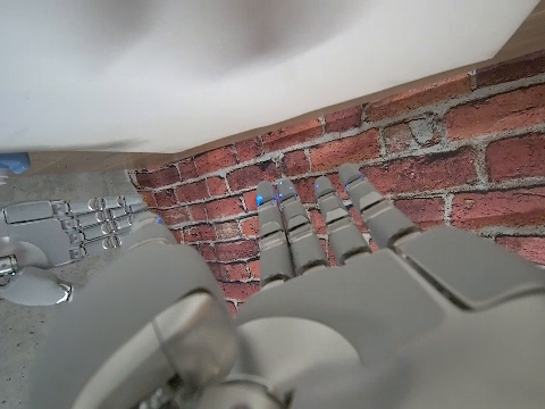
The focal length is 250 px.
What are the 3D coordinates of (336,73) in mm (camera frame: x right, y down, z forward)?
(75, -140, 296)

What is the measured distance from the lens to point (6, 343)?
0.624m

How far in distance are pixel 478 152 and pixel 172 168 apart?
91.5 cm

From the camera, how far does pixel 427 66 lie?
1.043 ft

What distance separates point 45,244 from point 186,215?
64.5cm

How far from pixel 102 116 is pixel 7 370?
0.717 metres

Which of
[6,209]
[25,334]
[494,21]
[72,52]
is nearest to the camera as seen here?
[72,52]

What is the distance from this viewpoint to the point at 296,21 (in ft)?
0.600

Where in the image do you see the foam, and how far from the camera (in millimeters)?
(204, 57), 210 millimeters

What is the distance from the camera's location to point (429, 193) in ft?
1.471

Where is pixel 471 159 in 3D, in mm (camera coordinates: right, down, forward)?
(327, -67, 409)

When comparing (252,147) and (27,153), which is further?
(252,147)

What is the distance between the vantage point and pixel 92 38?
0.540 feet

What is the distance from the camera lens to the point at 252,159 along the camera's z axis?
742 millimetres

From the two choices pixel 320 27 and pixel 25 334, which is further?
pixel 25 334

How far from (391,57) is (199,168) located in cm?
72.0

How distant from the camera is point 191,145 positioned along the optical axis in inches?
22.67

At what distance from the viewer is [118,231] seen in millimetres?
404
